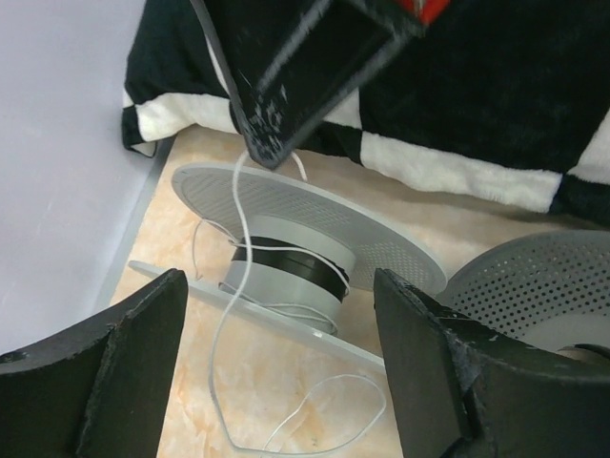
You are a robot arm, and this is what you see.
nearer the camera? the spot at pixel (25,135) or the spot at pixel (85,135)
Looks like the spot at pixel (25,135).
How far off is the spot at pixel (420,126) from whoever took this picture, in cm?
About 30.2 cm.
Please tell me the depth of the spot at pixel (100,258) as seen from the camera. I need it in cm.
I'd say 48.2 cm.
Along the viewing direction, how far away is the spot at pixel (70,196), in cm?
43.8 cm from the camera.
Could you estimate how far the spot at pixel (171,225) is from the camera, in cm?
It's about 46.8 cm away.
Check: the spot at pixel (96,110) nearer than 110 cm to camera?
yes
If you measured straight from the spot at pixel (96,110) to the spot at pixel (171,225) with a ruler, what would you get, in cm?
About 15.8 cm.
